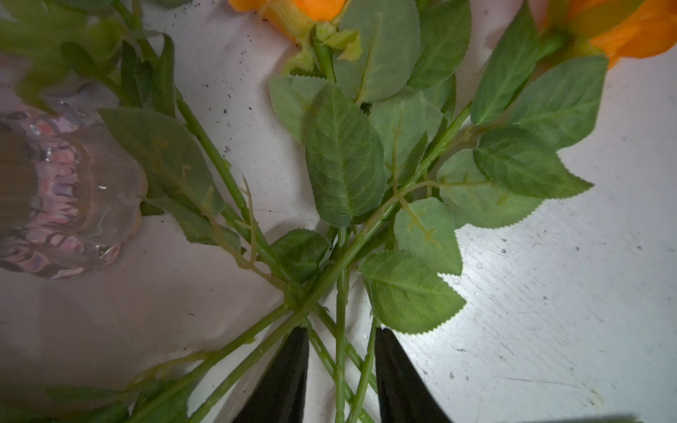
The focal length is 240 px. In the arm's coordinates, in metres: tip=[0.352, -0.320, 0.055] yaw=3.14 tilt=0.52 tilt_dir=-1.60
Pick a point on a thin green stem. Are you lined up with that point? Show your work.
Thin green stem: pixel (217, 356)
Spot straight below the gripper: (338, 310)
Error right in the picture ~ -0.068 m
Error up in the picture ~ -0.024 m
Picture right, in the arm's axes = (cos(yaw), sin(yaw)) = (cos(3.14), sin(3.14)) = (-1.000, 0.002)
Picture up, in the arm's axes = (-sin(yaw), cos(yaw)) = (-0.002, -1.000)
Move = error right * picture right + error up * picture up = -0.068 * (-1.000, 0.002) + (-0.024) * (-0.002, -1.000) = (0.068, 0.024) m
New position = tip + move = (0.352, -0.320) + (0.068, 0.024) = (0.420, -0.296) m
Length of the move = sqrt(0.068**2 + 0.024**2) = 0.072 m
Lined up (within 0.02 m)? 0.072 >= 0.02, so no
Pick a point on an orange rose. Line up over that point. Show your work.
Orange rose: pixel (591, 18)
Spot straight below the gripper: (338, 310)
Error right in the picture ~ 0.113 m
Error up in the picture ~ 0.130 m
Picture right, in the arm's axes = (cos(yaw), sin(yaw)) = (cos(3.14), sin(3.14)) = (-1.000, 0.002)
Picture up, in the arm's axes = (-sin(yaw), cos(yaw)) = (-0.002, -1.000)
Move = error right * picture right + error up * picture up = 0.113 * (-1.000, 0.002) + 0.130 * (-0.002, -1.000) = (-0.113, -0.130) m
New position = tip + move = (0.352, -0.320) + (-0.113, -0.130) = (0.239, -0.450) m
Length of the move = sqrt((-0.113)**2 + (-0.130)**2) = 0.172 m
Already lined up (within 0.02 m)? 0.172 >= 0.02, so no
